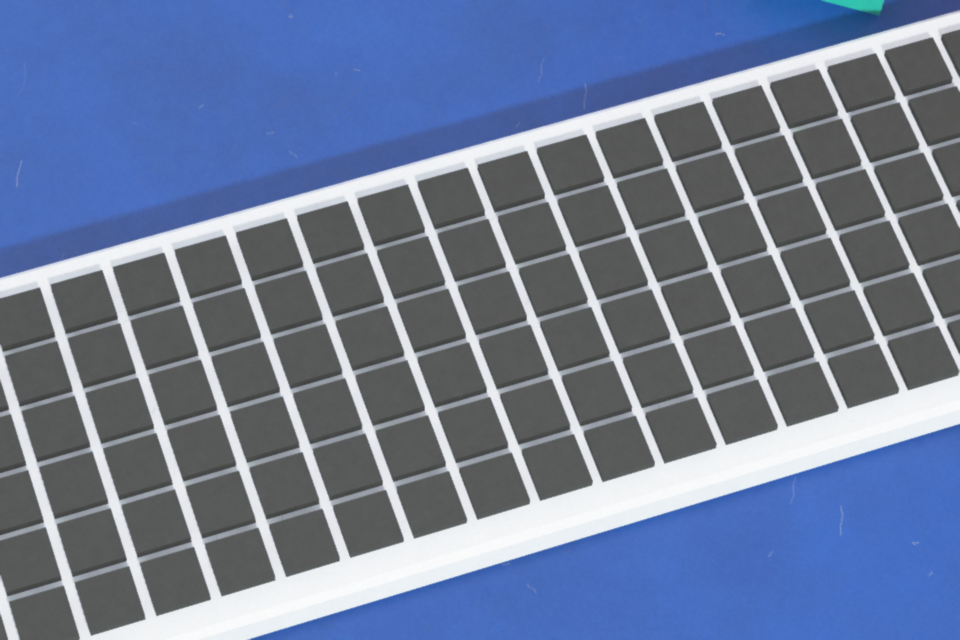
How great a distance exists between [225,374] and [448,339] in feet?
0.216

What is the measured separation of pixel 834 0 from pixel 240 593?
10.98 inches

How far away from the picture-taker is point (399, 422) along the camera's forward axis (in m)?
0.960

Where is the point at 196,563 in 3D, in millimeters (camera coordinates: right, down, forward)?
(-80, 69, 934)

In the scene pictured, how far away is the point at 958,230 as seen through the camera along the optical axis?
39.06 inches

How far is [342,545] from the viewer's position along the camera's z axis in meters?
0.941

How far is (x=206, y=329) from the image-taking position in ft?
3.183

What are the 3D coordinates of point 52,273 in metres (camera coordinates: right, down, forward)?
(-0.127, -0.014, 0.982)

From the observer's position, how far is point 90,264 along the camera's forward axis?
984mm

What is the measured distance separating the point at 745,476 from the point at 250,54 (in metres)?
0.212

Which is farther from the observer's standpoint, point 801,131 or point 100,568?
point 801,131

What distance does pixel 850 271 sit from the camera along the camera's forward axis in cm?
98.8

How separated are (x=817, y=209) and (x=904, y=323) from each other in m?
0.046

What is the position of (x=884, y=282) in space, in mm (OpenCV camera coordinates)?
(120, -11, 983)

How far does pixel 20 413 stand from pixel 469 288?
0.136 metres

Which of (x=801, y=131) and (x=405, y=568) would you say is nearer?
(x=405, y=568)

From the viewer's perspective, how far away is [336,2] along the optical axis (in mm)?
1048

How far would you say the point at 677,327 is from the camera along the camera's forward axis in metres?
0.976

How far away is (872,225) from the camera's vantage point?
3.256ft

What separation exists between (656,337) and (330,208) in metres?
0.106
